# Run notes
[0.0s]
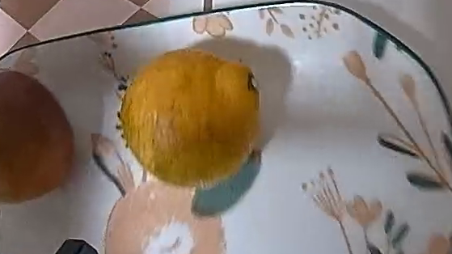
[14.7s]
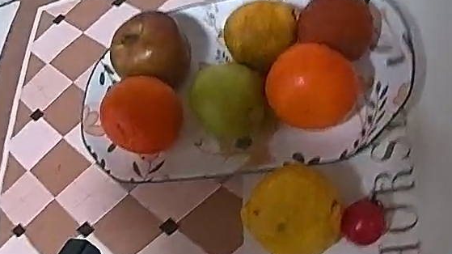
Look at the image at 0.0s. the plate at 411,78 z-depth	202 mm
